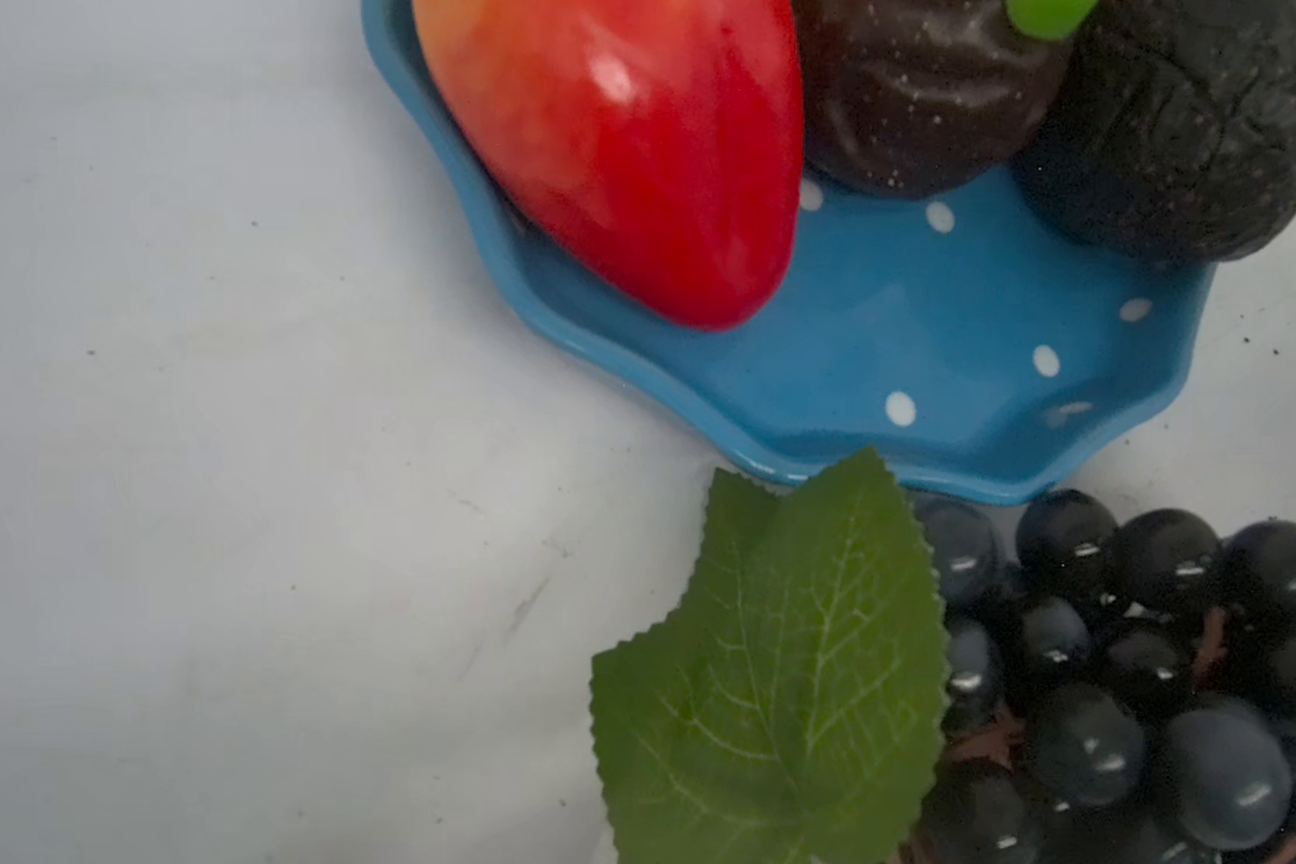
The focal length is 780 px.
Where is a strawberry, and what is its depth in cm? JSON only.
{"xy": [600, 1], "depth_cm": 10.5}
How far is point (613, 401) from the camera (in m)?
0.154
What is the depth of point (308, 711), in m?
0.125
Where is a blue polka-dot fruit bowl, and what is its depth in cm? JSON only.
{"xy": [956, 340], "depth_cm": 17.4}
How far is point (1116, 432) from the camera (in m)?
0.164
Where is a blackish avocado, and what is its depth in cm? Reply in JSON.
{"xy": [1165, 166], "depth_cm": 15.0}
